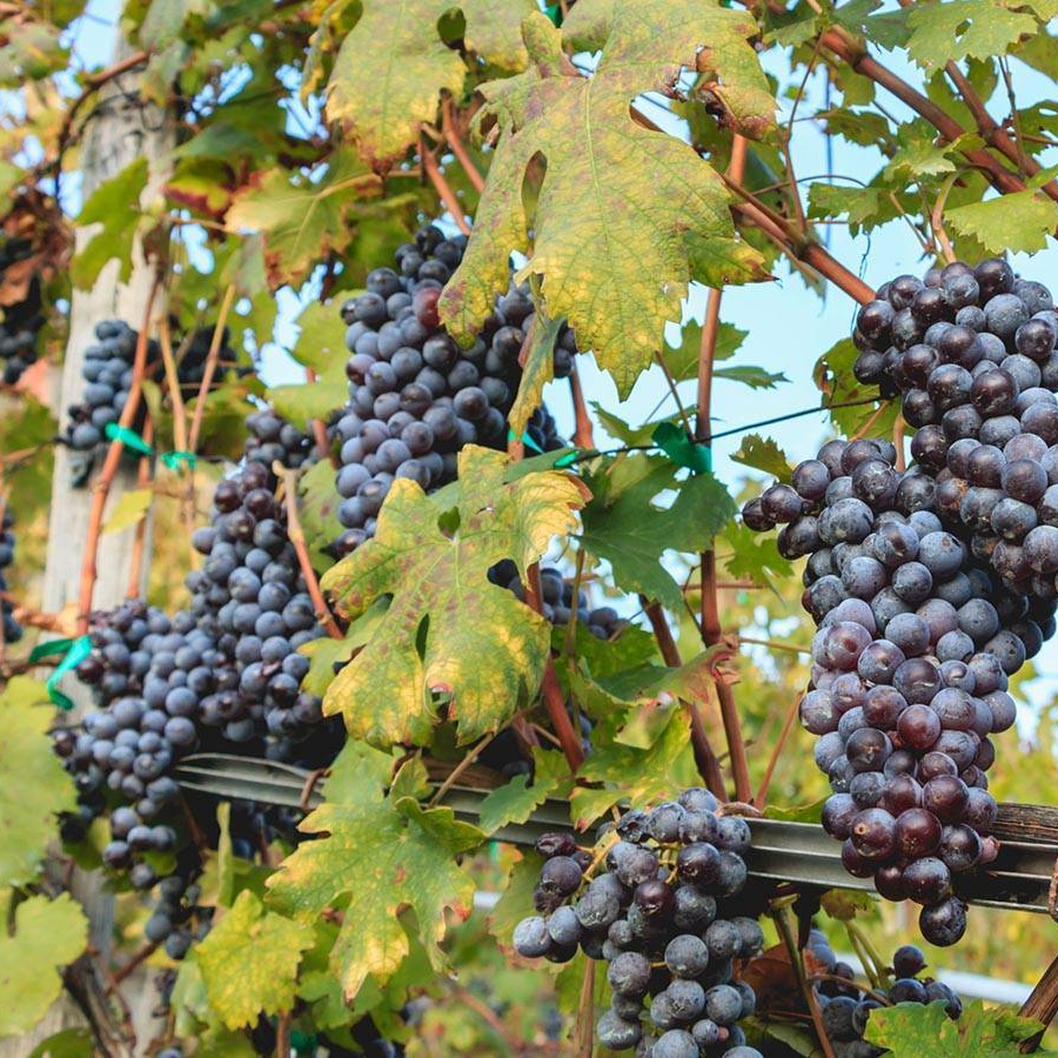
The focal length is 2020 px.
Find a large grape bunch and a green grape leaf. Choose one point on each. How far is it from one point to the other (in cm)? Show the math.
Large grape bunch: pixel (1002, 428), depth ≈ 61.6 cm
Green grape leaf: pixel (613, 178), depth ≈ 66.3 cm
Gap in the image plane ≈ 14.7 cm
Depth gap = 66.3 − 61.6 = 4.7 cm
Straight-line distance = √(gap in the image plane² + depth gap²) = √(14.7² + 4.7²) = 15.4 cm
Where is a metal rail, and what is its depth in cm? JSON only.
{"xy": [818, 855], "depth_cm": 63.4}
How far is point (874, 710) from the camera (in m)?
0.593
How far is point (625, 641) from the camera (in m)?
0.827
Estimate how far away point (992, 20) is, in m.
0.677
